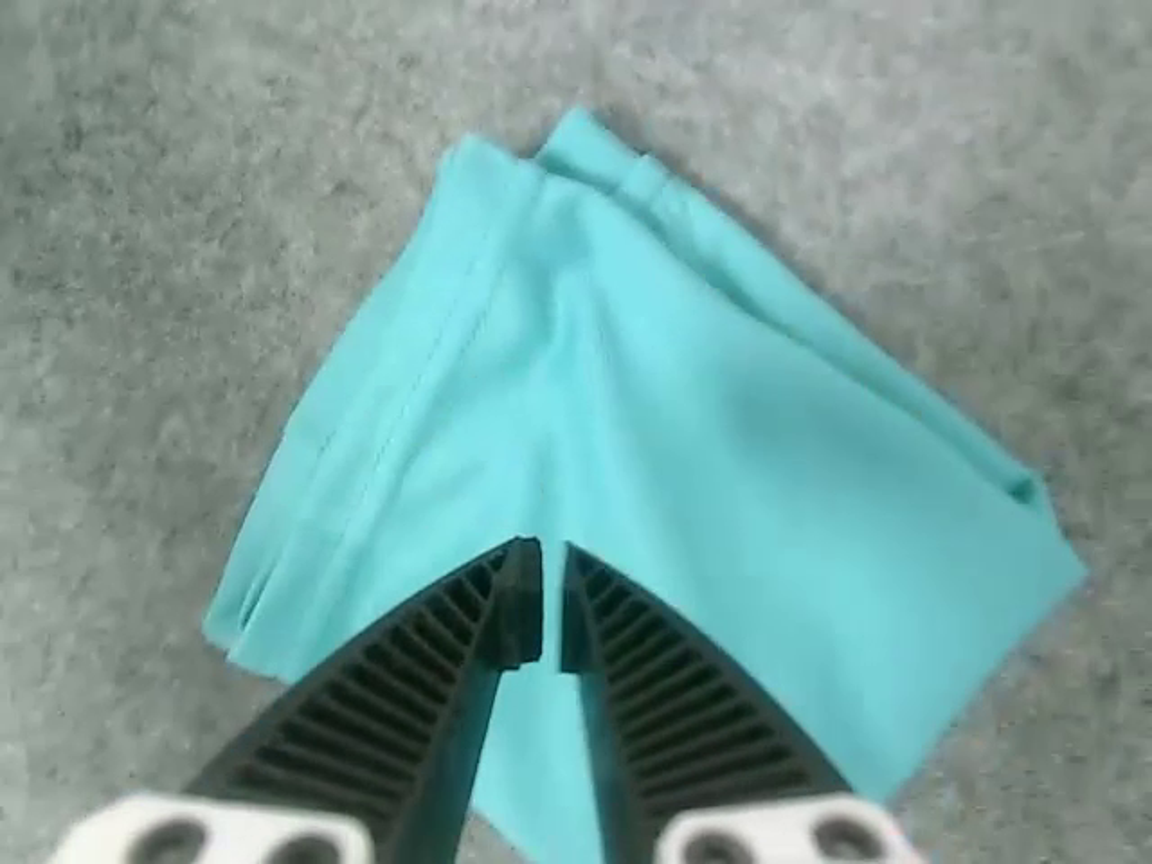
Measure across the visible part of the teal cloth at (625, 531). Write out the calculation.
True size ≈ 18.0 cm
Endpoints: (339, 340), (936, 738)
Apparent size = √((936 - 339)² + (738 - 340)²) = 718 px
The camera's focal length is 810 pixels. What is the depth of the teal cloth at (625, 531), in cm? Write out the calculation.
Depth = focal length · true size / apparent size = 810 · 18.0 / 718 = 20.3 cm
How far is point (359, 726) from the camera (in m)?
0.088
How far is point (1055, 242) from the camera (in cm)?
19.5
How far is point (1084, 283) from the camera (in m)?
0.196
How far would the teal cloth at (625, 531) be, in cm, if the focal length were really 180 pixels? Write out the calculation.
Depth = focal length · true size / apparent size = 180 · 18.0 / 718 = 4.5 cm
